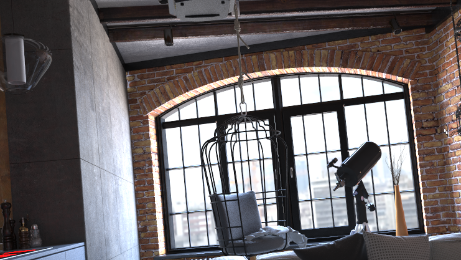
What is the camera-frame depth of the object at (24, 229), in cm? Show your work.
Edge pixels: (23, 216), (24, 249)
True size parallel to the image plane ≈ 18.3 cm
Apparent size = √((24 − 23)² + (249 − 216)²) = 33 px
Focal length ≈ 550 px
Distance = focal length × true size / apparent size = 550 × 18.3 / 33 = 305.0 cm
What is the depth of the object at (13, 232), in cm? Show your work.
Edge pixels: (12, 218), (14, 249)
True size parallel to the image plane ≈ 17.6 cm
Apparent size = √((14 − 12)² + (249 − 218)²) = 31 px
Distance = focal length × true size / apparent size = 550 × 17.6 / 31 = 312.3 cm
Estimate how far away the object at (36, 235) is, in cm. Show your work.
Edge pixels: (33, 224), (36, 247)
True size parallel to the image plane ≈ 13.4 cm
Apparent size = √((36 − 33)² + (247 − 224)²) = 23 px
Distance = focal length × true size / apparent size = 550 × 13.4 / 23 = 320.4 cm
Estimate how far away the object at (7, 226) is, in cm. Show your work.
Edge pixels: (5, 200), (9, 250)
True size parallel to the image plane ≈ 28.1 cm
Apparent size = √((9 − 5)² + (250 − 200)²) = 50 px
Distance = focal length × true size / apparent size = 550 × 28.1 / 50 = 309.1 cm
